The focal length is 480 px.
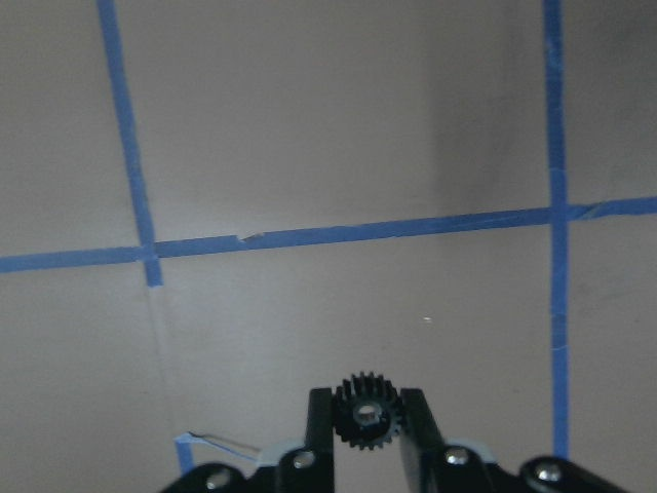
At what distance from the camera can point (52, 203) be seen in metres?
0.29

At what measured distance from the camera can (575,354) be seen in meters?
0.30

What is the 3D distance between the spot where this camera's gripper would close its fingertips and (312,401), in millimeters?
26

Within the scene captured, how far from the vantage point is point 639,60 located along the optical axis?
26.3 centimetres

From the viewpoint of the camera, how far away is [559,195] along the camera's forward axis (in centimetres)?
27.9

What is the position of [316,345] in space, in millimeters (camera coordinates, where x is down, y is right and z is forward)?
(62, -9, 301)

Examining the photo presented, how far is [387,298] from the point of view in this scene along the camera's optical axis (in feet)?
0.96

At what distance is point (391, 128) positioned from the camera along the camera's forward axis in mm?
273

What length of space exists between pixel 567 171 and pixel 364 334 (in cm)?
15.3

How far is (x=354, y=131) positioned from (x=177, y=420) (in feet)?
0.71

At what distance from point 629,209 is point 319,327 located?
19.7 centimetres

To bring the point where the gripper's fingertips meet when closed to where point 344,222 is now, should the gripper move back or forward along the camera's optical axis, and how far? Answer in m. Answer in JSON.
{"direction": "forward", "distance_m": 0.125}

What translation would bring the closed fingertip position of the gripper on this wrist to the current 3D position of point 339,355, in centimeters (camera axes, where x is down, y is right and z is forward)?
(1.2, -0.6, 14.2)

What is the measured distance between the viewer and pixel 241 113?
27.3cm

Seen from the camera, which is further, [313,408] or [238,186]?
[238,186]

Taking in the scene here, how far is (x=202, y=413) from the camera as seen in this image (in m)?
0.31

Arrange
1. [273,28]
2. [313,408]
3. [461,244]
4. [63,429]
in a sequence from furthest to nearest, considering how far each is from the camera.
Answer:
[63,429] > [461,244] > [273,28] > [313,408]

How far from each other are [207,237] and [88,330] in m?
0.10

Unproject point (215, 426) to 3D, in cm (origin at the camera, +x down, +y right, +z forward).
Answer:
(11.9, -7.6, 31.4)

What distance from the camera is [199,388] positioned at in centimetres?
30.9

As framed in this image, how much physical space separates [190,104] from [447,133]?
0.15 m

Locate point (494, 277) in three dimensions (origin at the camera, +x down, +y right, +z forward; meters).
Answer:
(0.019, 0.099, 0.290)

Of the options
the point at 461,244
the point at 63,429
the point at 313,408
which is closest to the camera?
the point at 313,408

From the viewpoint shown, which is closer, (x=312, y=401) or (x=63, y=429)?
(x=312, y=401)

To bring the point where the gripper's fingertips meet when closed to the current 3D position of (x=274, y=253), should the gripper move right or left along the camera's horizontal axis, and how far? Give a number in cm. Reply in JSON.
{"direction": "left", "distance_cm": 4.6}

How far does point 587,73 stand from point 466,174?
85mm

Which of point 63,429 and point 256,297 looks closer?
point 256,297
